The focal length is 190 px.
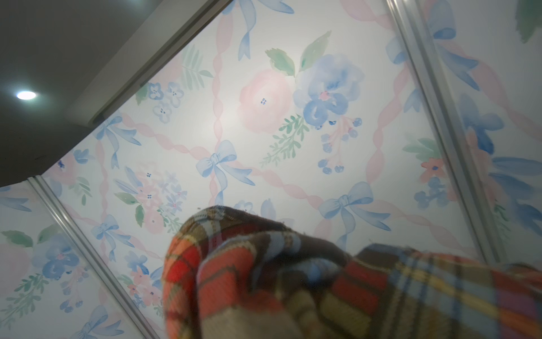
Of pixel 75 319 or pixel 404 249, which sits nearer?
pixel 404 249

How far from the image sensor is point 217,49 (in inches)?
19.18

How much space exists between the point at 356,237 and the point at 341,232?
0.041 meters

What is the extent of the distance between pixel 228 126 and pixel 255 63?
0.545ft

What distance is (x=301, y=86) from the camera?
0.464 m

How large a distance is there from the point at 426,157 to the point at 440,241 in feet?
0.717

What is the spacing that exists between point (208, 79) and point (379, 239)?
0.623m

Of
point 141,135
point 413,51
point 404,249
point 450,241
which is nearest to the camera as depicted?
point 404,249

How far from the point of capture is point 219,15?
463 mm

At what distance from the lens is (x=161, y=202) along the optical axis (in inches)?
25.90

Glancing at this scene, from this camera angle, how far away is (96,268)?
0.770 meters

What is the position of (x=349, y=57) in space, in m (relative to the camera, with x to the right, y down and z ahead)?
(0.207, -0.235, 0.424)

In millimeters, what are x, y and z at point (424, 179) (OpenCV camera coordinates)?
(404, 22, 458)

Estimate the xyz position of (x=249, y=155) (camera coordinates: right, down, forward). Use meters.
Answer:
(-0.024, -0.038, 0.544)

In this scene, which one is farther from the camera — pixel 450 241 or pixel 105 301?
pixel 105 301

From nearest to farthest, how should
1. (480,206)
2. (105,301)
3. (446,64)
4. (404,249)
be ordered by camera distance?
(404,249) → (446,64) → (480,206) → (105,301)

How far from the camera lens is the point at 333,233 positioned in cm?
55.0

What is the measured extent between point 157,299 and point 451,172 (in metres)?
1.057

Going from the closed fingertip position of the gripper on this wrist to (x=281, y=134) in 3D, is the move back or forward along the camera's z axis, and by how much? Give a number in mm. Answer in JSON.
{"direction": "forward", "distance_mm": 413}

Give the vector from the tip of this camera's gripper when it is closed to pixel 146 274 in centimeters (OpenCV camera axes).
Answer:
(-44.4, 34.3, 66.8)

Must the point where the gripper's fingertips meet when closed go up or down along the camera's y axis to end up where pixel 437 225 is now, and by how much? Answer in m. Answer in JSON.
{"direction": "down", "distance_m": 0.081}

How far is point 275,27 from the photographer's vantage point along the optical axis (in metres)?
0.442

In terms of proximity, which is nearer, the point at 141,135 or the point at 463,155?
the point at 463,155

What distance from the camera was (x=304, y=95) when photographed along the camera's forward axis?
18.44 inches

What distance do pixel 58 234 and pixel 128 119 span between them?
1.757ft

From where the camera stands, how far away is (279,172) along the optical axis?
537 mm

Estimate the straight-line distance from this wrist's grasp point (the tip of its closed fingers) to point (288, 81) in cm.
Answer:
45.8
